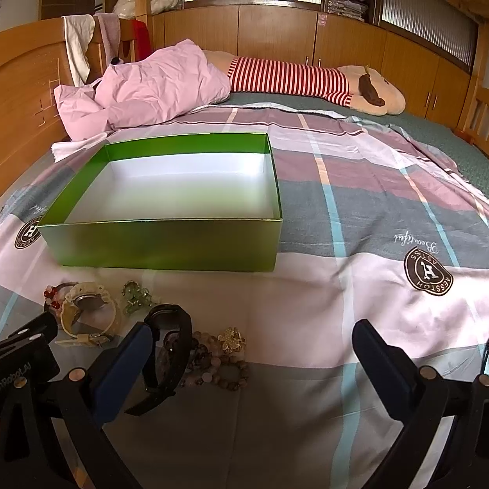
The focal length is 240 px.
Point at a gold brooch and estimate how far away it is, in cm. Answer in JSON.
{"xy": [231, 341], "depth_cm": 19.3}
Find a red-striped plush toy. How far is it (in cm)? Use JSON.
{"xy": [355, 87], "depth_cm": 75.9}
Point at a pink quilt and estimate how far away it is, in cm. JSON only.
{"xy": [162, 87], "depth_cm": 52.3}
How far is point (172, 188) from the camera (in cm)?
34.8
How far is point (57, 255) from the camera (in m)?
0.226
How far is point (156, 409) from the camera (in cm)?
15.7
